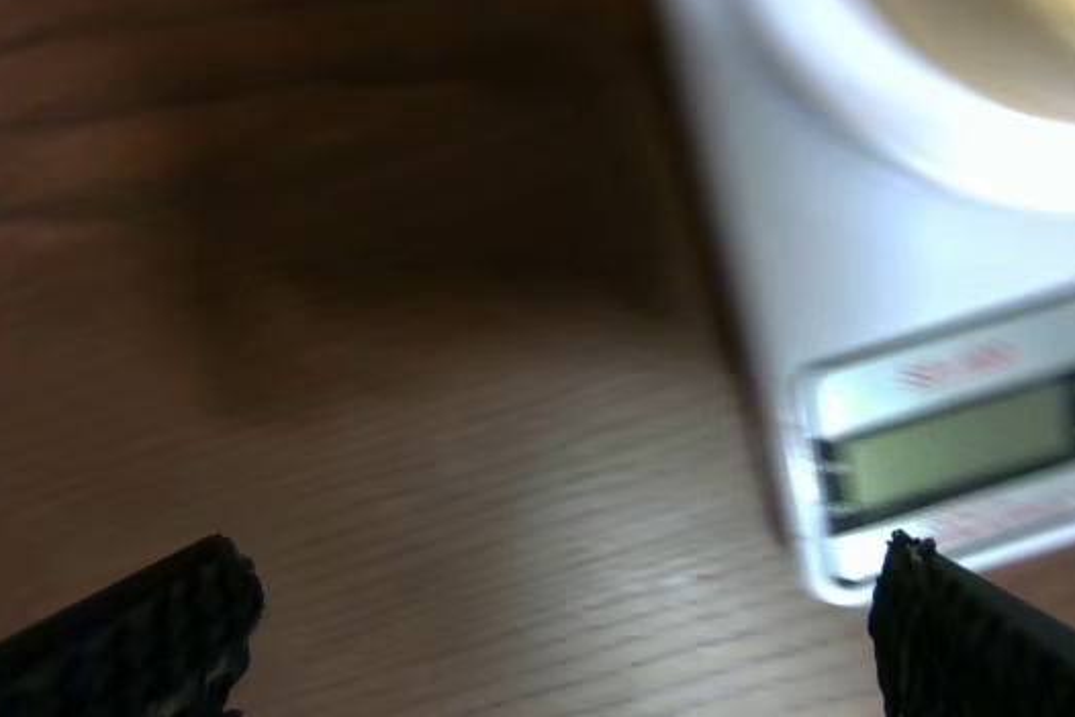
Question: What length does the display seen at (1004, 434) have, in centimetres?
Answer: It measures roughly 5.3 cm.

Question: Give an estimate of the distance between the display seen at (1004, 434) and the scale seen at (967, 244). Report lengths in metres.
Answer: 0.044 m or so.

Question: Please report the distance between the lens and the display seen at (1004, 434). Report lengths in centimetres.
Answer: I'd estimate 14.4 cm.

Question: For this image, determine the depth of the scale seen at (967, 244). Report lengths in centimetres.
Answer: About 13.2 cm.

